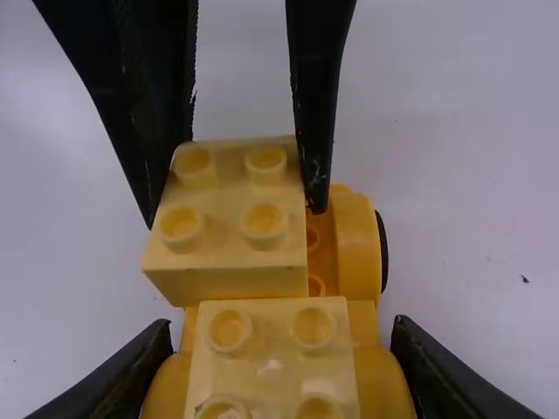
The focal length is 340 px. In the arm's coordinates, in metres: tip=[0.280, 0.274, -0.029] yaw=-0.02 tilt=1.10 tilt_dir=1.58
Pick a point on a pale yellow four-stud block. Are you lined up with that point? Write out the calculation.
Pale yellow four-stud block: pixel (219, 230)
Going straight down, the gripper lands at: (283, 339)
Gap right in the picture: about -0.010 m
Gap up in the picture: about 0.011 m
Picture right, in the arm's axes = (cos(yaw), sin(yaw)) = (cos(-0.02), sin(-0.02)) = (1.000, -0.020)
Picture up, in the arm's axes = (-sin(yaw), cos(yaw)) = (0.020, 1.000)
Move = gap right * picture right + gap up * picture up = -0.010 * (1.000, -0.020) + 0.011 * (0.020, 1.000) = (-0.010, 0.011) m
New position = tip + move = (0.280, 0.274) + (-0.010, 0.011) = (0.270, 0.285) m
Length of the move = sqrt((-0.010)^2 + 0.011^2) = 0.015 m
Lined up (within 0.02 m)? 0.015 < 0.02, so yes
